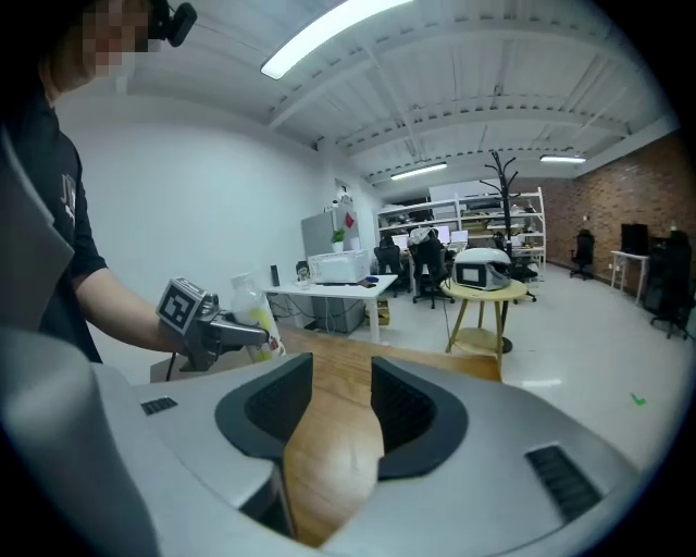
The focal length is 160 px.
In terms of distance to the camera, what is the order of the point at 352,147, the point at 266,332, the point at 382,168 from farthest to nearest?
the point at 382,168 > the point at 352,147 > the point at 266,332

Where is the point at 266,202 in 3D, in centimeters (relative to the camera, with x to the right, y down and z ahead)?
(-85.0, -80.2, 160.7)

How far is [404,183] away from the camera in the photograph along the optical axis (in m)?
4.097

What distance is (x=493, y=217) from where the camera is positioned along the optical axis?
2.679 metres

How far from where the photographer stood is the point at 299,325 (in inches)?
71.07

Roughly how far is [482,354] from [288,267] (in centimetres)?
199.5

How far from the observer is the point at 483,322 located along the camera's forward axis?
162.2 cm

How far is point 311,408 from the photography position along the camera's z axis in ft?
0.961

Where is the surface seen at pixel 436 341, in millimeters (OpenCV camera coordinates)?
(971, 687, 1542)

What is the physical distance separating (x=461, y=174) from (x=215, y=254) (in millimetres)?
5139

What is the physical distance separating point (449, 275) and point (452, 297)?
368mm

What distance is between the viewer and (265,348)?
25.0cm

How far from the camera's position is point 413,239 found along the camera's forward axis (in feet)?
7.231

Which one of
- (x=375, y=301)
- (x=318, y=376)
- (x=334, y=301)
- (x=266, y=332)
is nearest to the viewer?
(x=266, y=332)

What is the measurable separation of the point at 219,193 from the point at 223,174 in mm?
199

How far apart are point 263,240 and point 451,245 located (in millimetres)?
3003

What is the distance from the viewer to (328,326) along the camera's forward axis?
2061 millimetres

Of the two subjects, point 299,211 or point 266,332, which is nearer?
point 266,332

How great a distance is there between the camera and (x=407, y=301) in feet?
9.018

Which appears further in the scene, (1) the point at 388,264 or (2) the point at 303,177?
(1) the point at 388,264

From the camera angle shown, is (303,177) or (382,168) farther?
(382,168)

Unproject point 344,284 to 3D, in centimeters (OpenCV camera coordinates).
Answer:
(-0.7, 6.6, 131.2)

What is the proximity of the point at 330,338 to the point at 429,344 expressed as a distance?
4.612ft
